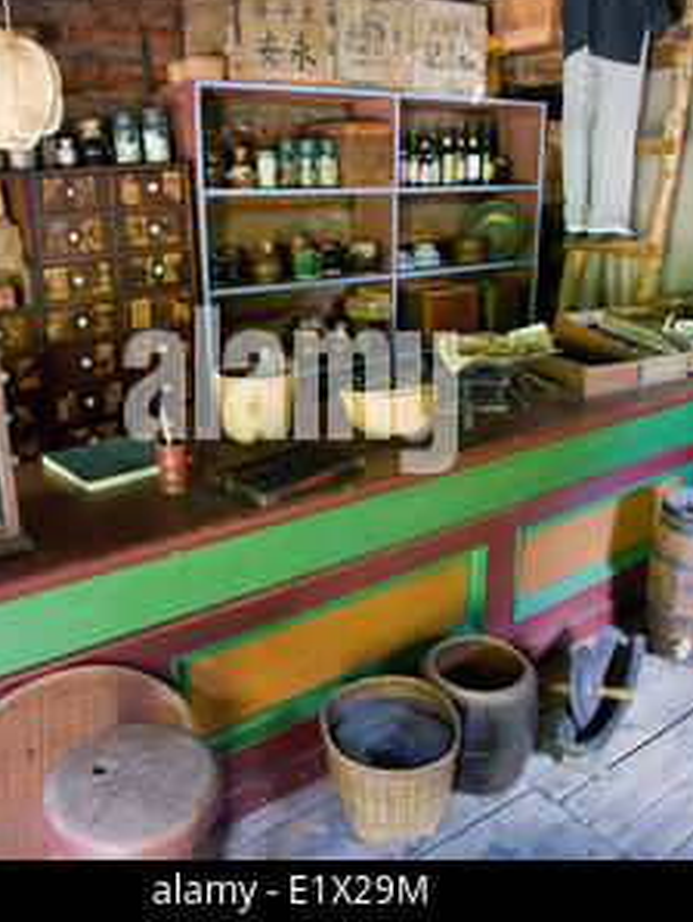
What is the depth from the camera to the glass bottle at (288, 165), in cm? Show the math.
Edges: (286, 137), (288, 188)
True span across the line of sight ≈ 26.6 cm
Apparent span = sqrt((288 - 286)^2 + (188 - 137)^2) = 51 px
Focal length ≈ 810 px
Depth = focal length * true span / apparent span = 810 * 26.6 / 51 = 422.5 cm
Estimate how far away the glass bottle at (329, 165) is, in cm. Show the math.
Edges: (326, 137), (330, 187)
True span across the line of sight ≈ 26.9 cm
Apparent span = sqrt((330 - 326)^2 + (187 - 137)^2) = 50 px
Depth = focal length * true span / apparent span = 810 * 26.9 / 50 = 435.8 cm
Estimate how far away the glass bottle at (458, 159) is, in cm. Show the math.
Edges: (458, 128), (456, 185)
True span across the line of sight ≈ 34.6 cm
Apparent span = sqrt((458 - 456)^2 + (185 - 128)^2) = 57 px
Depth = focal length * true span / apparent span = 810 * 34.6 / 57 = 491.7 cm
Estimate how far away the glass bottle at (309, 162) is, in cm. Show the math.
Edges: (307, 137), (307, 188)
True span across the line of sight ≈ 26.7 cm
Apparent span = 188 - 137 = 51 px
Depth = focal length * true span / apparent span = 810 * 26.7 / 51 = 424.1 cm
